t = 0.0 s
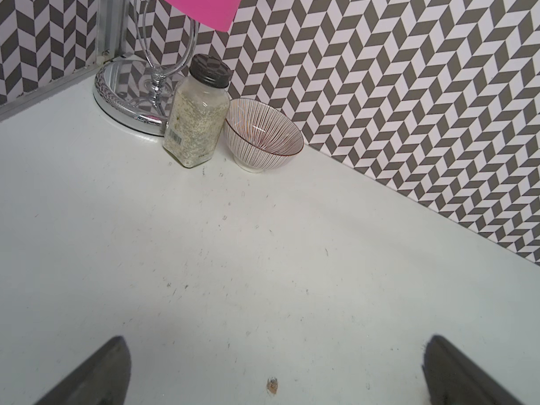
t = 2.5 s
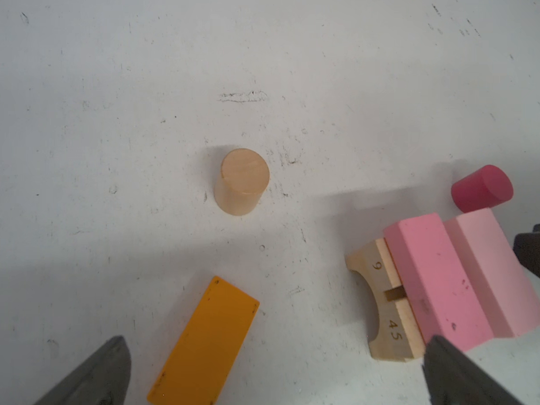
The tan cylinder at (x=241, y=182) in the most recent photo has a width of 2.8 cm.
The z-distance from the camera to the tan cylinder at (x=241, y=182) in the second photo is 17.0 cm.
